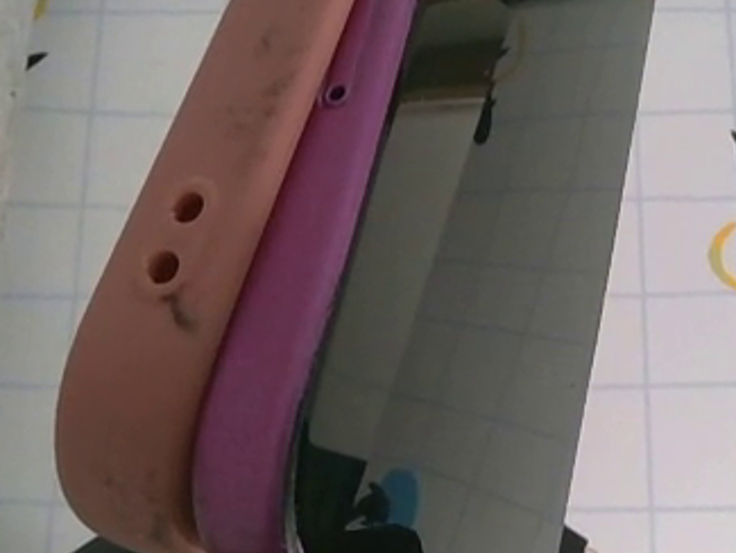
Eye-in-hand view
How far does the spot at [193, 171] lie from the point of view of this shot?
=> 6.6 centimeters from the camera.
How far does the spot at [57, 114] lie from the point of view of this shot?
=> 70.5 centimeters from the camera.
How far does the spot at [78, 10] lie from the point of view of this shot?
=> 72.9 centimeters from the camera.
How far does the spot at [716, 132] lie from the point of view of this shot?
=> 66.5 centimeters from the camera.
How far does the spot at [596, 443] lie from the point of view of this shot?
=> 60.8 centimeters from the camera.
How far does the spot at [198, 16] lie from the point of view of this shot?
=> 72.1 centimeters from the camera.
